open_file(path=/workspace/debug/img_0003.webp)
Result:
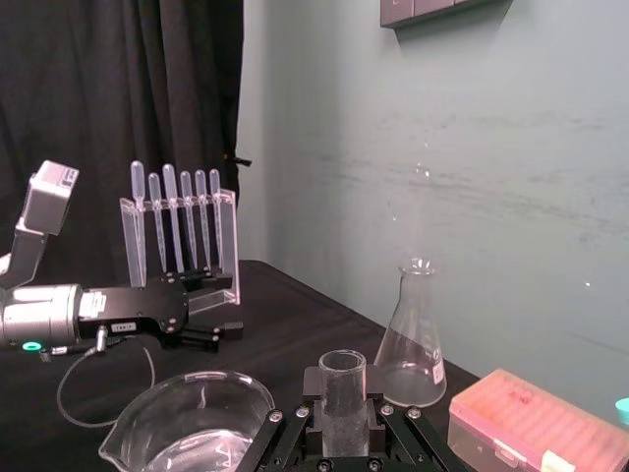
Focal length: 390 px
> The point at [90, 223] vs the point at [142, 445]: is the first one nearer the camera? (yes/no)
No.
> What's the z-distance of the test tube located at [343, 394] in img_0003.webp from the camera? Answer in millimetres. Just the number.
144
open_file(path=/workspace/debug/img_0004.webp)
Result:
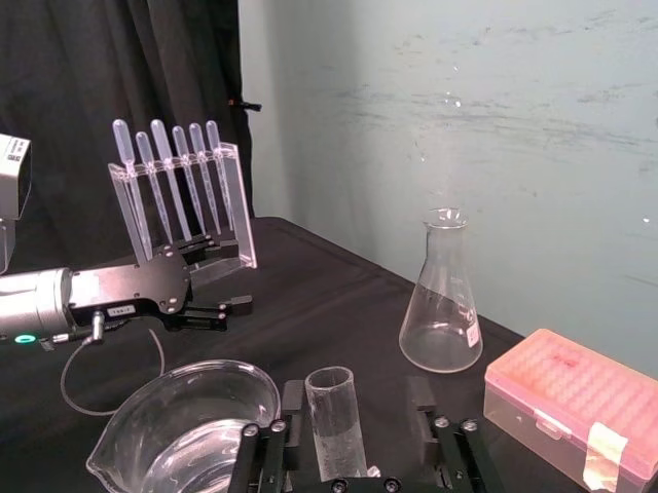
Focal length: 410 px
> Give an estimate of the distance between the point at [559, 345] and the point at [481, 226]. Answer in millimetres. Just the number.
446
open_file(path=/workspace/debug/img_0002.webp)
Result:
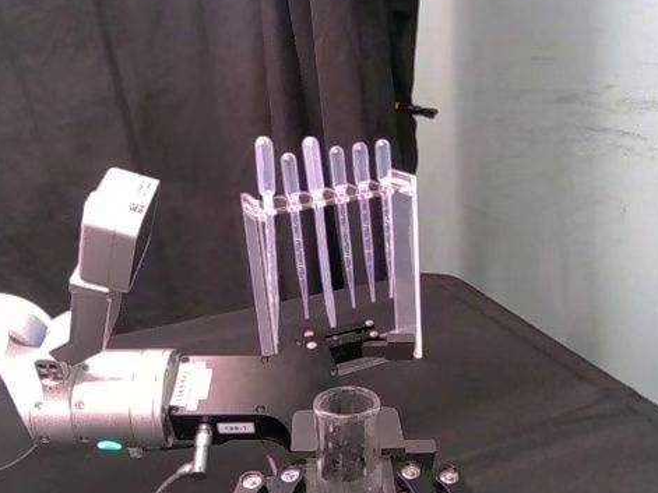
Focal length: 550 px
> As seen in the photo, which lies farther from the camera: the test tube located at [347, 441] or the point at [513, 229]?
point at [513, 229]
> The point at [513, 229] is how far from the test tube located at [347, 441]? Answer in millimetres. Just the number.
1004
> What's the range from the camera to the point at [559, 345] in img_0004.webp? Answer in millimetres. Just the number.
340
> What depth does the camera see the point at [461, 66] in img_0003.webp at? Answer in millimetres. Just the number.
691
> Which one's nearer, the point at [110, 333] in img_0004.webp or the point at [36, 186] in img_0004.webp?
point at [110, 333] in img_0004.webp
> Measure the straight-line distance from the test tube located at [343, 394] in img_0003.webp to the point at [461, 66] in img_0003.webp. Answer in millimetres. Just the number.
707
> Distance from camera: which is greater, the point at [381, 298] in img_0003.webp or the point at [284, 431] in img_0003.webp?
point at [381, 298] in img_0003.webp
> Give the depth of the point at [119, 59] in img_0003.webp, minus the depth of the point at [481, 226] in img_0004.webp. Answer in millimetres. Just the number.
207
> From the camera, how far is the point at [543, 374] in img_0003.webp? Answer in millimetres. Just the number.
667
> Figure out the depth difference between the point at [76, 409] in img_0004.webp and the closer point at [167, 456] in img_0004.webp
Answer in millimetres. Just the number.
153
